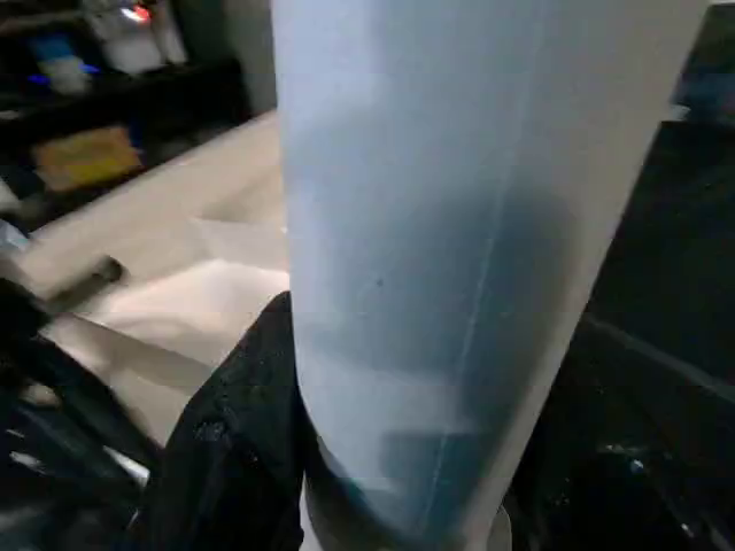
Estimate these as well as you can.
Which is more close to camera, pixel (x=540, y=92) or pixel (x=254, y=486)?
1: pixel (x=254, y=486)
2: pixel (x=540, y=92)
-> 2
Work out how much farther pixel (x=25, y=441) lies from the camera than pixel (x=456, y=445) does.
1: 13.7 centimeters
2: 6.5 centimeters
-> 1
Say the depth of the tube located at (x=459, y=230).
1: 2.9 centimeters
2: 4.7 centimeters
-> 2
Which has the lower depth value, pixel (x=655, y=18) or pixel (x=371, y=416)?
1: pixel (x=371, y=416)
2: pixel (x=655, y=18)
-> 2
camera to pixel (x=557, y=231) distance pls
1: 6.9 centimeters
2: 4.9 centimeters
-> 2
